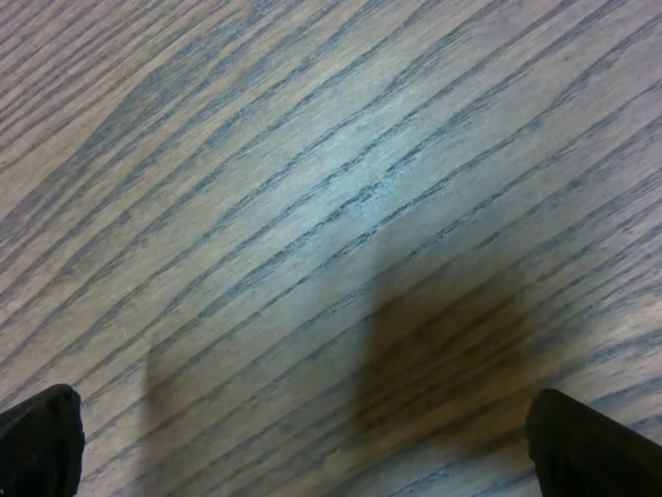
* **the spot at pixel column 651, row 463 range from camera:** 6.6 centimeters
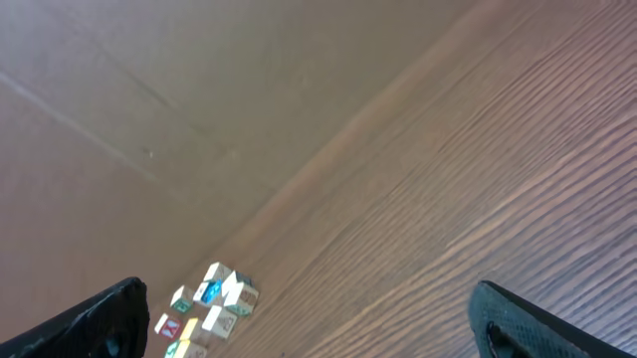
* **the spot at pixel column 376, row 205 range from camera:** 38.0 centimeters
